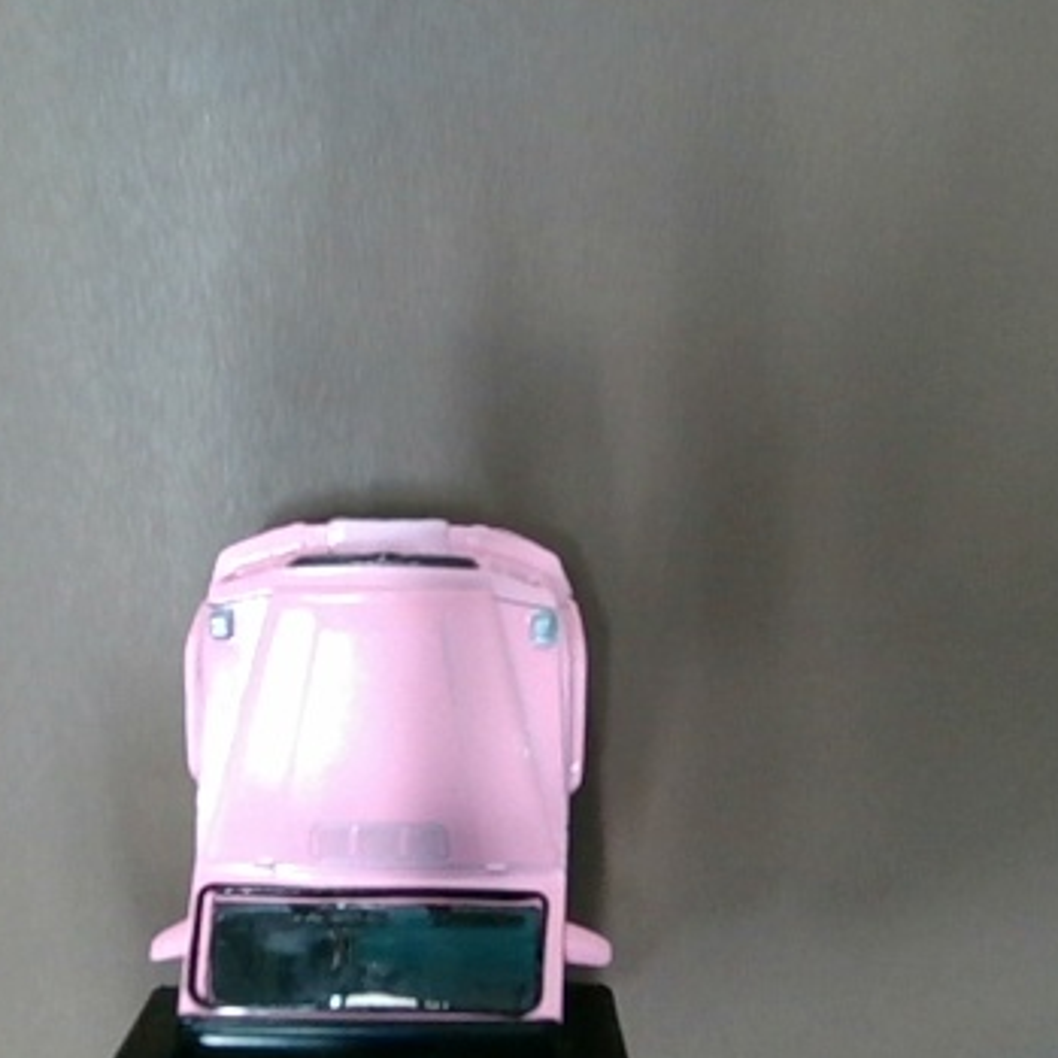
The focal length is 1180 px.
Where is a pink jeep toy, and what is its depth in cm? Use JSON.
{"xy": [386, 671], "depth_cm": 14.1}
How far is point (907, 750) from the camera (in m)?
0.172
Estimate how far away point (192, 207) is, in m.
0.159
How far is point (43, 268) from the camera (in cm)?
16.1
